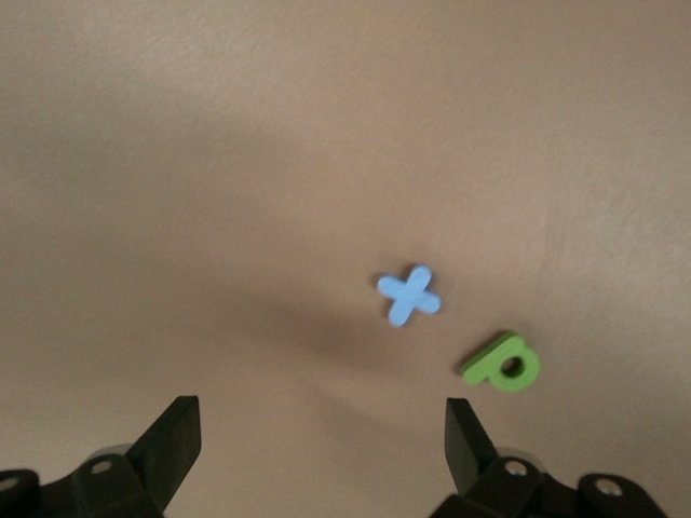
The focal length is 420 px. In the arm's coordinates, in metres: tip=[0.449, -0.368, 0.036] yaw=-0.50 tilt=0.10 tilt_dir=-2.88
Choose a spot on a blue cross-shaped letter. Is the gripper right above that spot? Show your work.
Blue cross-shaped letter: pixel (409, 296)
Where the gripper would land: (334, 374)
Gap right in the image ≈ 0.037 m
Gap up in the image ≈ 0.042 m
Image right, in the arm's axes = (cos(yaw), sin(yaw)) = (cos(-0.50), sin(-0.50)) = (0.878, -0.479)
Image up, in the arm's axes = (-sin(yaw), cos(yaw)) = (0.479, 0.878)
Move = gap right × image right + gap up × image up = 0.037 × (0.878, -0.479) + 0.042 × (0.479, 0.878) = (0.053, 0.019) m
Goal = tip + move = (0.449, -0.368) + (0.053, 0.019) = (0.502, -0.349) m
Distance to move = √(0.053² + 0.019²) = 0.056 m
Lined up (within 0.02 m)? 0.056 ≥ 0.02, so no
